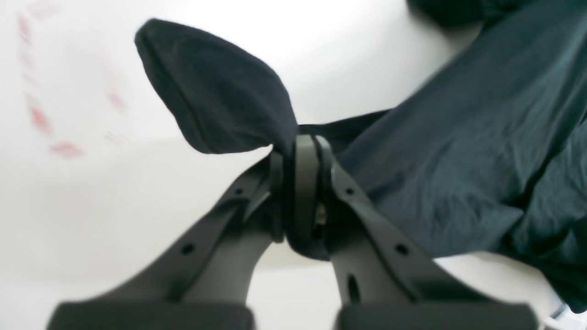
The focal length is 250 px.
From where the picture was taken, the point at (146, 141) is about 11 inches away.
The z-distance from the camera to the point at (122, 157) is 11 inches.
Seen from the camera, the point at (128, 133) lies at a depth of 11 inches.
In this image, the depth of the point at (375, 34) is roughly 12 inches.
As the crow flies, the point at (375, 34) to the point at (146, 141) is 12 inches.
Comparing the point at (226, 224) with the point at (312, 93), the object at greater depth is the point at (312, 93).
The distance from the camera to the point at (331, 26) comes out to 12 inches.
